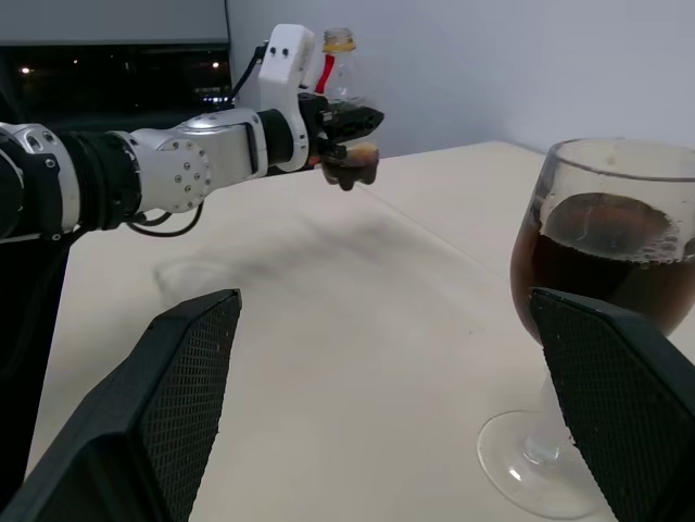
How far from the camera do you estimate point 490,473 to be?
0.226 metres

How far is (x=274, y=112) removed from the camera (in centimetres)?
35.7

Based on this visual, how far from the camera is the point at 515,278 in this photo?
0.195 metres

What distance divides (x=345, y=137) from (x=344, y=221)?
4.88 inches

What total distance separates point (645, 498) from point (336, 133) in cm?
37.0

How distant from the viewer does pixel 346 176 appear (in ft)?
1.426

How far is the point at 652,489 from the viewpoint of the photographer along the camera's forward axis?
0.207 feet

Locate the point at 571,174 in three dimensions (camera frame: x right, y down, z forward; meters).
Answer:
(0.086, -0.032, 0.159)

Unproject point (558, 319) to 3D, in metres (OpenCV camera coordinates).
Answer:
(0.046, 0.013, 0.091)

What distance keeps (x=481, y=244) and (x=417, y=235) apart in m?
0.069

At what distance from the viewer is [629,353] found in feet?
0.225

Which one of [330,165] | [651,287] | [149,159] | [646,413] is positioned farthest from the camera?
[330,165]

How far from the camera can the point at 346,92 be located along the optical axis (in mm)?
413

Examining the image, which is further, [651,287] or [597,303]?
[651,287]

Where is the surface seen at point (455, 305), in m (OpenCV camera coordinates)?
(0.096, 0.038, 0.362)

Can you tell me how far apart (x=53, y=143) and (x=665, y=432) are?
0.303 meters

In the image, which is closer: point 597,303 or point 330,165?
point 597,303

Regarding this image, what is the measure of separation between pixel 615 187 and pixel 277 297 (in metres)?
0.274

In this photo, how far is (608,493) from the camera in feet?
0.239

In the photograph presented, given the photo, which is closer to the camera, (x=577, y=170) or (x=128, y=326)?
(x=577, y=170)

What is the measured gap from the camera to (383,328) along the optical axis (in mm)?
332

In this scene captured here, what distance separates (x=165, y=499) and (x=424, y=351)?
0.862 feet

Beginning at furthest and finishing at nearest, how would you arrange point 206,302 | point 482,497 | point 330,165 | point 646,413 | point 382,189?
point 382,189
point 330,165
point 482,497
point 206,302
point 646,413
